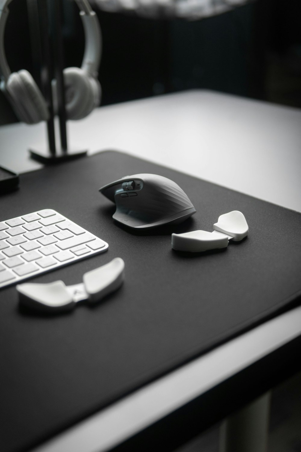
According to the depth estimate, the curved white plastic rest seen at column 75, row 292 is 27.2 inches from the camera.
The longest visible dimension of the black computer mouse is 4.6 inches.
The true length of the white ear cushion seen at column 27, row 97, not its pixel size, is 3.3 inches.
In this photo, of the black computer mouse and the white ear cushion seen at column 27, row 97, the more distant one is the white ear cushion.
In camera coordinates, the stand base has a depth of 42.9 inches.
